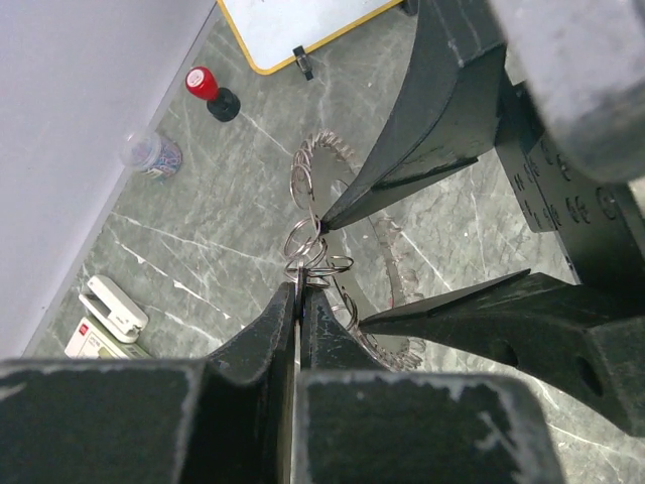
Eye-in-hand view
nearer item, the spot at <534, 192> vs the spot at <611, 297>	the spot at <611, 297>
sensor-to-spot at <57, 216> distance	542 millimetres
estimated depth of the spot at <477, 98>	96 millimetres
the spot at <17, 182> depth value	479 millimetres
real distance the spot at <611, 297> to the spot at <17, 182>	594 millimetres
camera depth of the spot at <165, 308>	512 millimetres
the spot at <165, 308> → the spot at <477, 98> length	495 millimetres
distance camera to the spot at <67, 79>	477 millimetres
